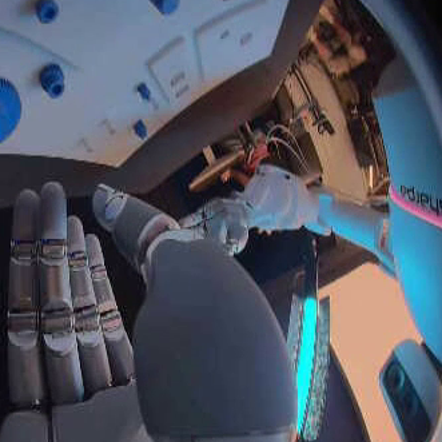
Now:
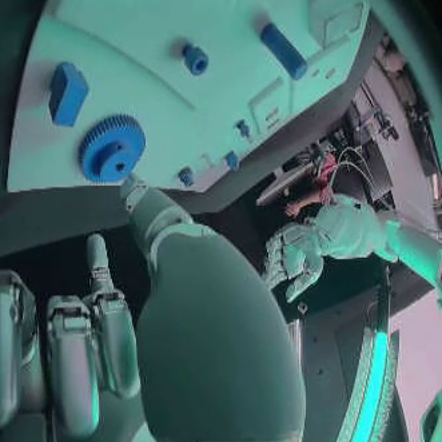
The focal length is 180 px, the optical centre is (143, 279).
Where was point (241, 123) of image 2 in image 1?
[141, 86]
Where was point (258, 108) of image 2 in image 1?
[159, 71]
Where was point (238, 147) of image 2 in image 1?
[143, 114]
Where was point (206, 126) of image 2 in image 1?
[96, 87]
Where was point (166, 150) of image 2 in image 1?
[53, 113]
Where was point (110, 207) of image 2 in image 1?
[6, 181]
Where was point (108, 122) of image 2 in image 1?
out of view
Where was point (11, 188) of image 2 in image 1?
out of view
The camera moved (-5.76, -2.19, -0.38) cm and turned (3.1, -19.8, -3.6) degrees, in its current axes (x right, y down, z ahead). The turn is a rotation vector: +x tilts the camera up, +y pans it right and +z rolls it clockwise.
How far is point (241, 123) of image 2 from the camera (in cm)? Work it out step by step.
Same point in image 1: (141, 86)
Lens distortion: too large to triangulate
Estimated depth ≈ 18.9 cm
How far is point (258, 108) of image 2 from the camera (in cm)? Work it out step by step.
Same point in image 1: (159, 71)
Lens distortion: too large to triangulate
Estimated depth ≈ 15.8 cm
